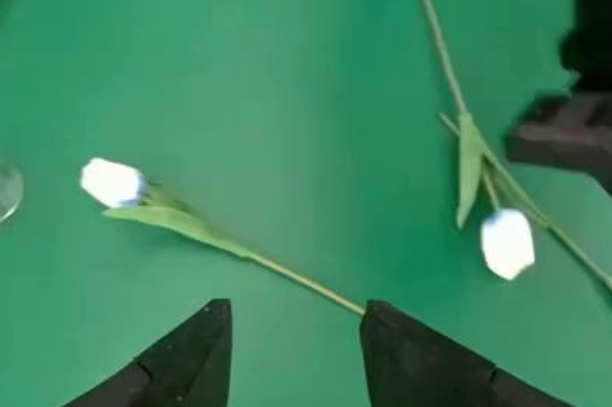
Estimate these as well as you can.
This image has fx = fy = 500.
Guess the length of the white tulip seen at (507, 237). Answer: approximately 0.054 metres
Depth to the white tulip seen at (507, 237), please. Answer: approximately 0.370 metres
